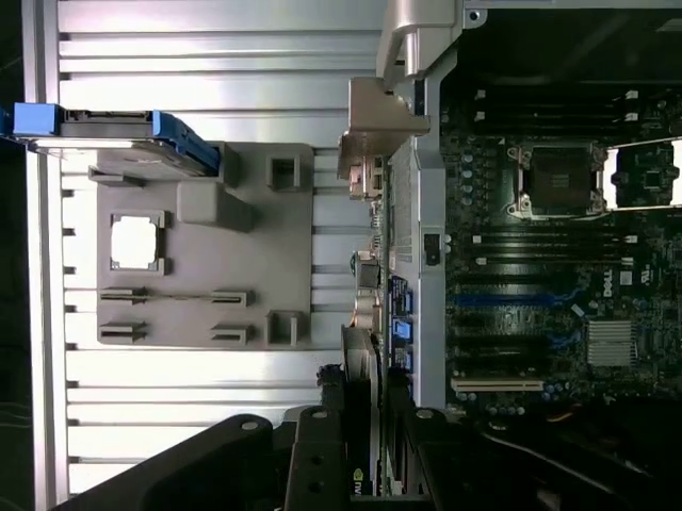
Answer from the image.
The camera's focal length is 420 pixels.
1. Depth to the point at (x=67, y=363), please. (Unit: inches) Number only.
17.2
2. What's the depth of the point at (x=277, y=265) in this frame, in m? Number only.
0.423
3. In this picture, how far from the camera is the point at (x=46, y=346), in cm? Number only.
43.6
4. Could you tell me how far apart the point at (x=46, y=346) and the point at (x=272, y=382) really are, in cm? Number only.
24.2
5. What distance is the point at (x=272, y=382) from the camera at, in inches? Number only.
16.9
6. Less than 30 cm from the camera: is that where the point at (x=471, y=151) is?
no
